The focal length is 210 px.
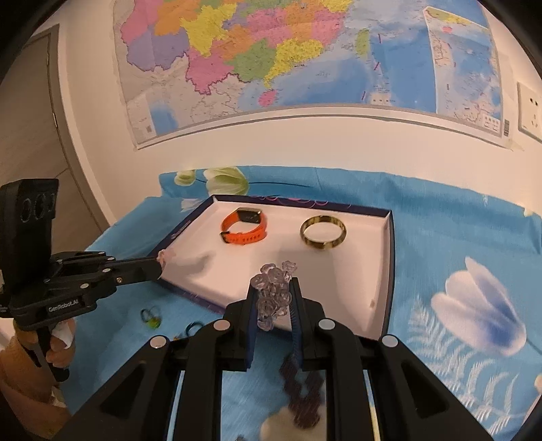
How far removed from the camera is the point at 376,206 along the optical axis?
310 millimetres

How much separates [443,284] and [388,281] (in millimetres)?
79

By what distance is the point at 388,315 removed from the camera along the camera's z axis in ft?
0.464

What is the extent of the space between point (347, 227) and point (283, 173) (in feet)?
0.535

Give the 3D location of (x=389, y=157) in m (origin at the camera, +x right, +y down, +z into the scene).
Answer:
(0.188, -0.124, 0.279)

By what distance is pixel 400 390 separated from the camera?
0.041 meters

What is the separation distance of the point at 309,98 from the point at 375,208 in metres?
0.201

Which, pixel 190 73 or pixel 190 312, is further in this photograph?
pixel 190 73

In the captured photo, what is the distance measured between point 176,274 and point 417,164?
403 millimetres

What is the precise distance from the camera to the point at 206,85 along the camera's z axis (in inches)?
12.85

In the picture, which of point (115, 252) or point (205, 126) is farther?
point (205, 126)

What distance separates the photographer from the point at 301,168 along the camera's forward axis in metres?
0.358

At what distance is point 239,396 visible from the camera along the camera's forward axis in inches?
5.33

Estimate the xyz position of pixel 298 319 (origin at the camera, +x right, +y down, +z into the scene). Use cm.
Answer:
(1.1, 3.8, 8.7)

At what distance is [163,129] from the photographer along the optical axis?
0.449 meters

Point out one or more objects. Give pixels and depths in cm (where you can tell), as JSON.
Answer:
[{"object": "clear bead bracelet", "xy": [272, 288]}, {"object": "brown-gold bangle", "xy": [322, 233]}, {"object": "orange watch", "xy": [246, 227]}, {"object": "white floor", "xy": [382, 271], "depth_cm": 20.7}, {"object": "dark purple bead necklace", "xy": [303, 386]}, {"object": "blue ring", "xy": [193, 328]}]

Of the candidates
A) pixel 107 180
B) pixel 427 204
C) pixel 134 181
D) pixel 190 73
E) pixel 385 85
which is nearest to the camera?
pixel 385 85

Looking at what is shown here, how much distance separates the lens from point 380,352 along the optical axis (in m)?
0.062
